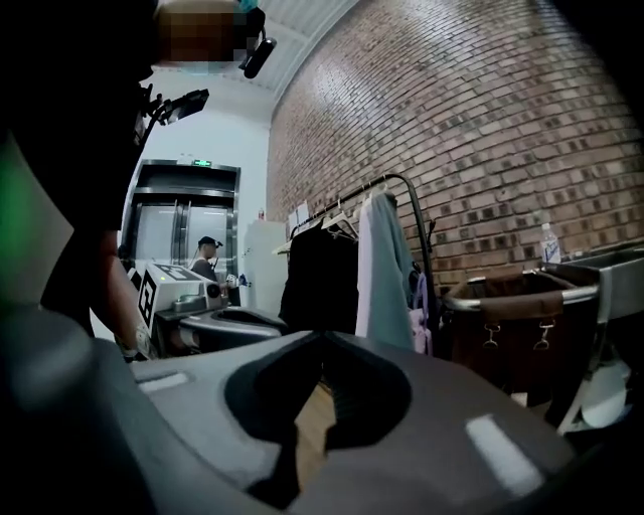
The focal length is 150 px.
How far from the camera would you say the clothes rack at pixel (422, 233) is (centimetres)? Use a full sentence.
The depth of the clothes rack at pixel (422, 233) is 47.5 cm.
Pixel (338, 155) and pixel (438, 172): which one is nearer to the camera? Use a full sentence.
Of pixel (338, 155) and pixel (438, 172), the shallower in depth is pixel (438, 172).
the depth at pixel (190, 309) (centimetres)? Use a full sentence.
The distance from the camera to pixel (190, 309) is 13.0 cm.
